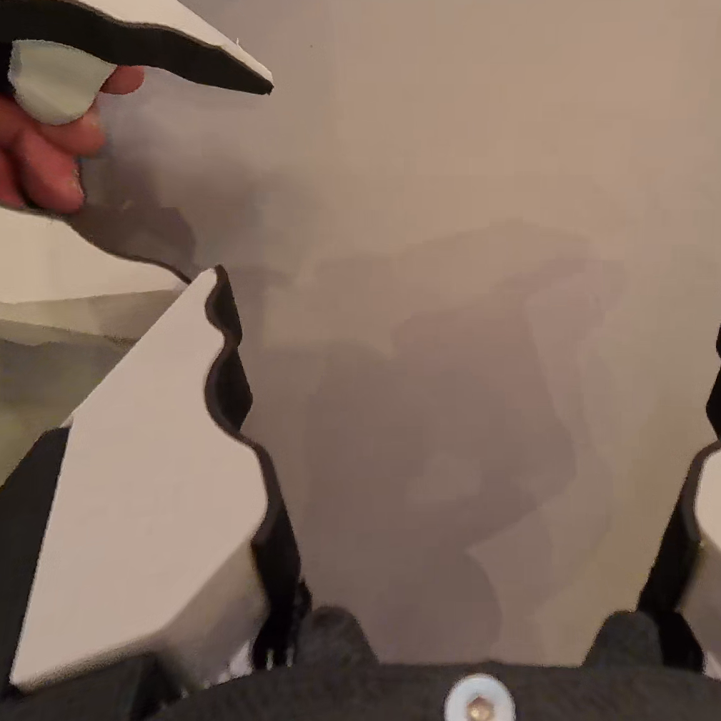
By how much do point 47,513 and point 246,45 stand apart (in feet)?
0.68

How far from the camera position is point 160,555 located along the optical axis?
0.244 ft

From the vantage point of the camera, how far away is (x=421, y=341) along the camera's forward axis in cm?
18.3

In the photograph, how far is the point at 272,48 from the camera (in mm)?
227

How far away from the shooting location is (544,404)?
0.17 m

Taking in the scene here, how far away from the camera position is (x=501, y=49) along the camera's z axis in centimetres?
20.5

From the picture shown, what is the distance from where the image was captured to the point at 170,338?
0.360 feet

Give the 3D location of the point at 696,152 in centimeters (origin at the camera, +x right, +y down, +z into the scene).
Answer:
(11.7, -7.4, 17.7)

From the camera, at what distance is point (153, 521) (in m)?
0.08

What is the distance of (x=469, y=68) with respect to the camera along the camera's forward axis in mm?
206

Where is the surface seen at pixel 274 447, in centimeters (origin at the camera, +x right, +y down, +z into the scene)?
(-2.3, 2.5, 18.5)

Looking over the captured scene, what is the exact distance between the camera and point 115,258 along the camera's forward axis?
0.14m

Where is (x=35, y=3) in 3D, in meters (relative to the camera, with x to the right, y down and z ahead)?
(-0.075, -0.086, 0.149)
